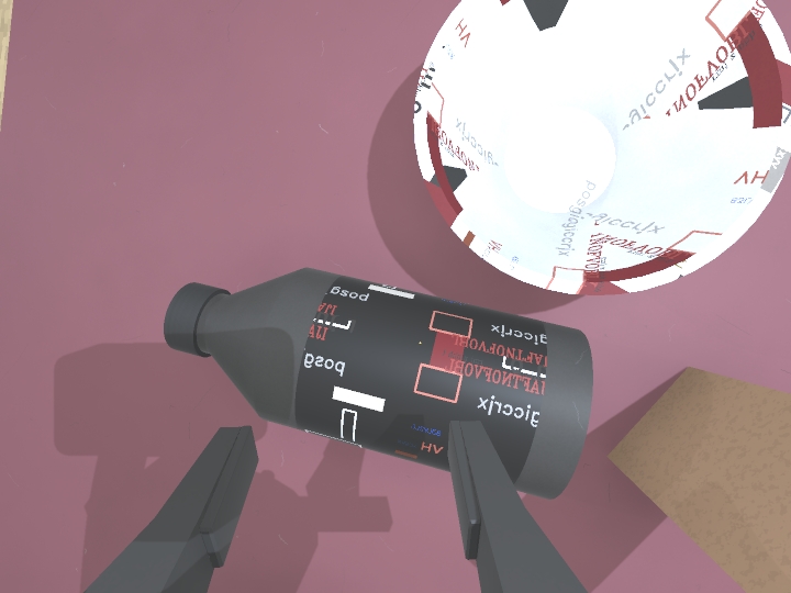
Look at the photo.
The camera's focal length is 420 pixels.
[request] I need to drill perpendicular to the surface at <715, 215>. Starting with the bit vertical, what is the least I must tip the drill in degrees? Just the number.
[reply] 59
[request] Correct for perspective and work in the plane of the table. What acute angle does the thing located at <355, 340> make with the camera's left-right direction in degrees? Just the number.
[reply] 13
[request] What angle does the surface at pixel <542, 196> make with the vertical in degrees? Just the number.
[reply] 90
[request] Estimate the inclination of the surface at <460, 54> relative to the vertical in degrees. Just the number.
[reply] 32
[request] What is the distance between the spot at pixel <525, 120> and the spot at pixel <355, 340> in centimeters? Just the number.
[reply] 13
